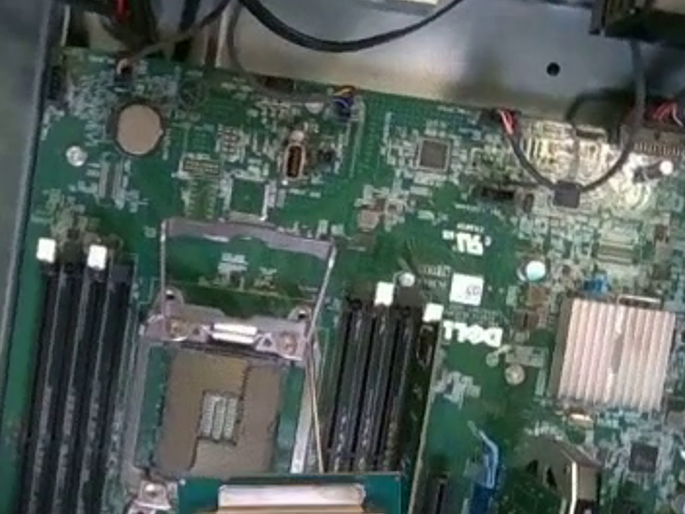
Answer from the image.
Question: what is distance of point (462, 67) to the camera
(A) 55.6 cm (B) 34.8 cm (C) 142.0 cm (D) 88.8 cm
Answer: B

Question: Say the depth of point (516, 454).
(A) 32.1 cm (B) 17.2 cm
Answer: A

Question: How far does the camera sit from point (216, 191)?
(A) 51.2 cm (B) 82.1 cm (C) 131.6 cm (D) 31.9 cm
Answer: D

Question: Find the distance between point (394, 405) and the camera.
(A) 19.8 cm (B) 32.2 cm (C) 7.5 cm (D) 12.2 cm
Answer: B

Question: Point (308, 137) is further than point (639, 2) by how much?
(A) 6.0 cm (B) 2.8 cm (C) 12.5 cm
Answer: A

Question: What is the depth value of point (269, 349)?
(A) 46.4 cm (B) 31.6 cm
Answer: B

